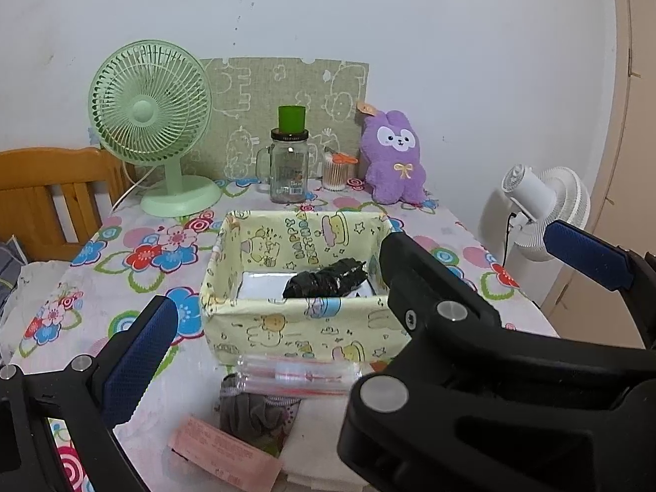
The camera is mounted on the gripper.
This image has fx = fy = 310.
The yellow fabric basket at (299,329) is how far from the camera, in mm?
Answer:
Approximately 244 mm
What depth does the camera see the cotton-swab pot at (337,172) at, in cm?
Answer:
Approximately 65.2 cm
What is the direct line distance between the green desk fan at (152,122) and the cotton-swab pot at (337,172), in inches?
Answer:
Approximately 15.3 in
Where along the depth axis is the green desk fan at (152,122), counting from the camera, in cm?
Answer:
Approximately 41.8 cm
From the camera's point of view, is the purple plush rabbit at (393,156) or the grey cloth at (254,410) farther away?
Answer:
The purple plush rabbit
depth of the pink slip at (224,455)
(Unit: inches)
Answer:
Approximately 6.9 in
